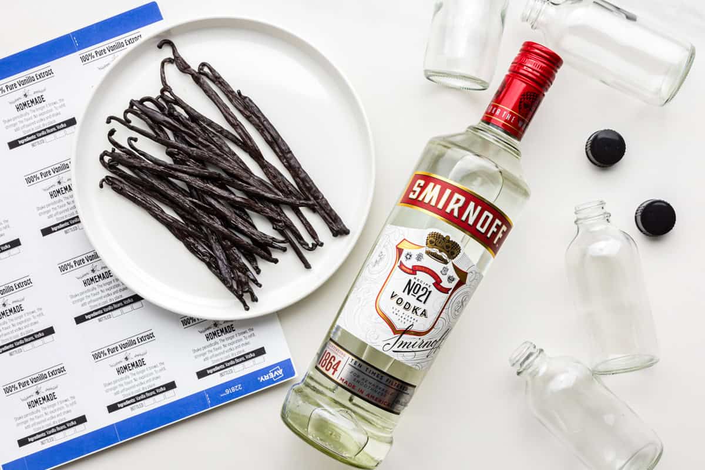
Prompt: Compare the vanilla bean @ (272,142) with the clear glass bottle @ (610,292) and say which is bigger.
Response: The vanilla bean

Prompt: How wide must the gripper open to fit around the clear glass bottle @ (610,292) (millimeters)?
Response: 47 millimeters

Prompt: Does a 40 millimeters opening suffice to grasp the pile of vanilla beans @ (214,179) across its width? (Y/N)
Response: N

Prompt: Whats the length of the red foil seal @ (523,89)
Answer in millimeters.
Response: 54 millimeters

